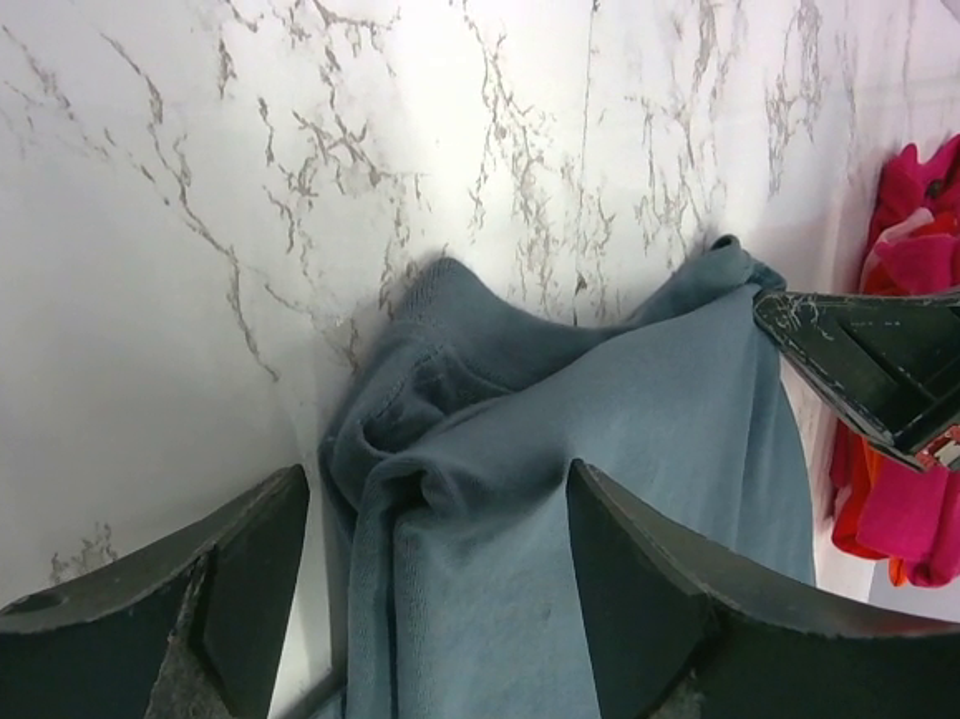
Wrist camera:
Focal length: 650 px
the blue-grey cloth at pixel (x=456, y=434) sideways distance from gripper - right 6 mm
